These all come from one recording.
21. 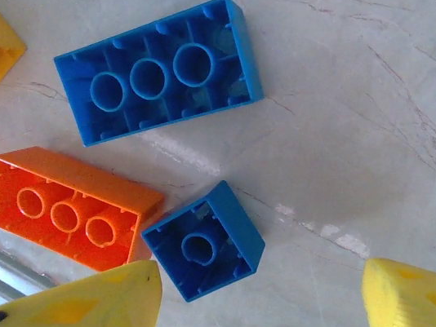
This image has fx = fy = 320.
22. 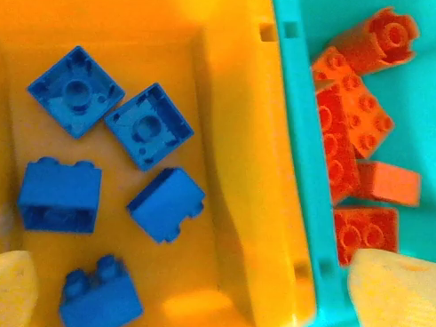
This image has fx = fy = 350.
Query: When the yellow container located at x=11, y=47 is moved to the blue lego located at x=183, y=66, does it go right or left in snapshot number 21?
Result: right
